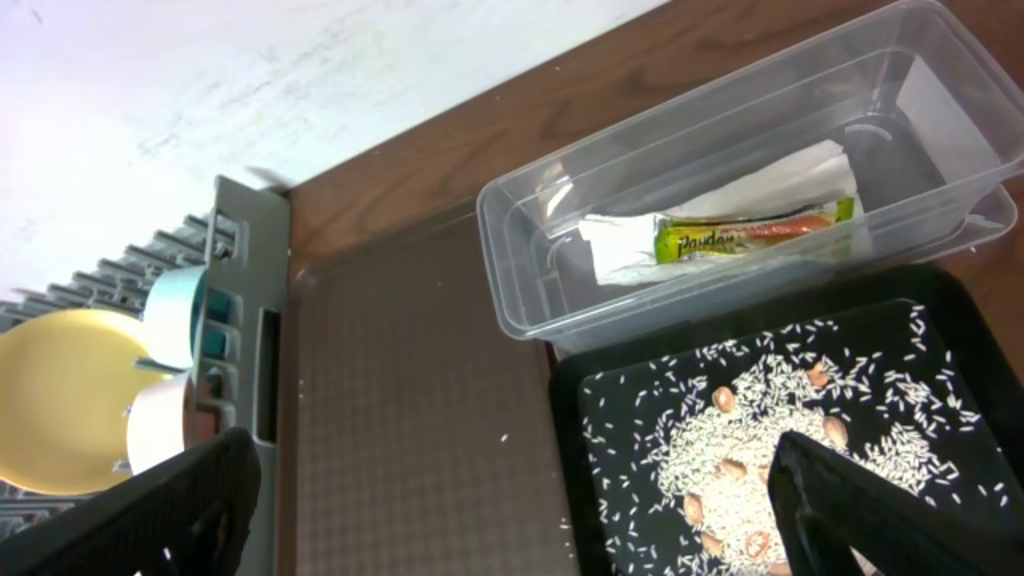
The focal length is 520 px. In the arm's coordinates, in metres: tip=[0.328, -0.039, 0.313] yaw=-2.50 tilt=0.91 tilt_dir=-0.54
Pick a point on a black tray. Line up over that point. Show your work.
Black tray: at (922, 285)
Going straight down, the gripper lands at: (707, 494)
Gap right in the image ≈ 0.151 m
Gap up in the image ≈ 0.125 m
Image right, in the arm's axes = (cos(yaw), sin(yaw)) = (cos(-2.50), sin(-2.50)) = (-0.801, -0.598)
Image up, in the arm's axes = (-sin(yaw), cos(yaw)) = (0.598, -0.801)
Move = gap right × image right + gap up × image up = 0.151 × (-0.801, -0.598) + 0.125 × (0.598, -0.801) = (-0.046, -0.190) m
Target = tip + move = (0.328, -0.039) + (-0.046, -0.190) = (0.282, -0.229) m
Distance to move = √((-0.046)² + (-0.190)²) = 0.195 m
Lined up before moving (within 0.02 m)? 0.195 ≥ 0.02, so no
